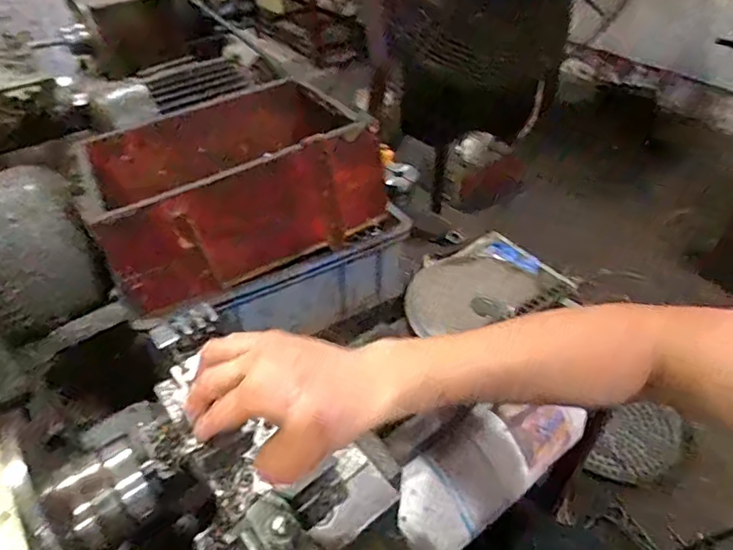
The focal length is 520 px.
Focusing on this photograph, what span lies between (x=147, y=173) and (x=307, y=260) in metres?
0.28

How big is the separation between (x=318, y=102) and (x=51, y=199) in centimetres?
38.3

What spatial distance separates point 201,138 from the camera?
80.2cm

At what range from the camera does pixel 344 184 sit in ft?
2.24

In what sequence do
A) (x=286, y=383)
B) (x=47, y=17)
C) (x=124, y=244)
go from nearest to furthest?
1. (x=286, y=383)
2. (x=124, y=244)
3. (x=47, y=17)

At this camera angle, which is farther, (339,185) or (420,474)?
(339,185)

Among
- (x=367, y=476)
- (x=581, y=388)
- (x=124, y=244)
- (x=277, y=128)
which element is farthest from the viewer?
(x=277, y=128)

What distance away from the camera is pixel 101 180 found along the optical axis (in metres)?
0.76

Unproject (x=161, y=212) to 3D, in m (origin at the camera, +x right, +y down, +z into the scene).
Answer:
(-0.230, -0.071, 0.591)

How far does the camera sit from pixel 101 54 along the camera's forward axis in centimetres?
114.7

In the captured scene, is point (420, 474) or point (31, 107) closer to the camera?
point (420, 474)

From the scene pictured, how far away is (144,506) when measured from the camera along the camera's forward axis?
15.42 inches

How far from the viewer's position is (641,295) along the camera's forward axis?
1865 millimetres

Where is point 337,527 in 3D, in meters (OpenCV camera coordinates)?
(-0.022, 0.195, 0.408)

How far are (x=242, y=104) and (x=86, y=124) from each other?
0.52 metres

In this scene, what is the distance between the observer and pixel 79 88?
1.22 metres

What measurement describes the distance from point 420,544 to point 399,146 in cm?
220.7

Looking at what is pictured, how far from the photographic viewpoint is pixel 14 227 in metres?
0.57

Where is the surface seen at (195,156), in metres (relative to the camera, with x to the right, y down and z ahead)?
(-0.263, -0.182, 0.809)

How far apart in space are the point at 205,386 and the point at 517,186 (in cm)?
214.6

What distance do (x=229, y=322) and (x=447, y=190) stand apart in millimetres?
1813

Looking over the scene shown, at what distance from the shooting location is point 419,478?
0.60 meters
